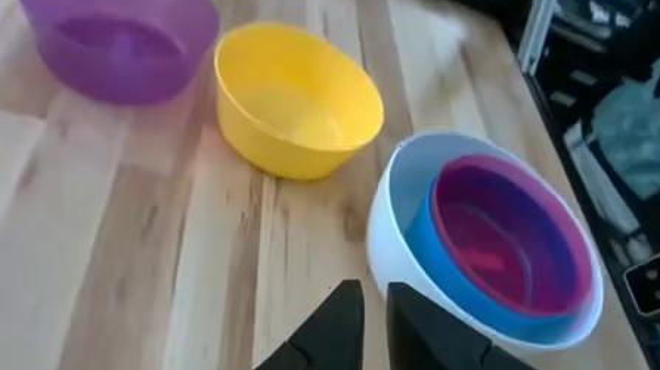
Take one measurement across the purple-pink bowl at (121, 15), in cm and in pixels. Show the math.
True span ≈ 11.1 cm
Edge pixels: (34, 31), (217, 31)
Span in pixels = 217 - 34 = 183 px
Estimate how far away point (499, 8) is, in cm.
72.0
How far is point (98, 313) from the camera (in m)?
0.23
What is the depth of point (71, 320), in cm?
22.3
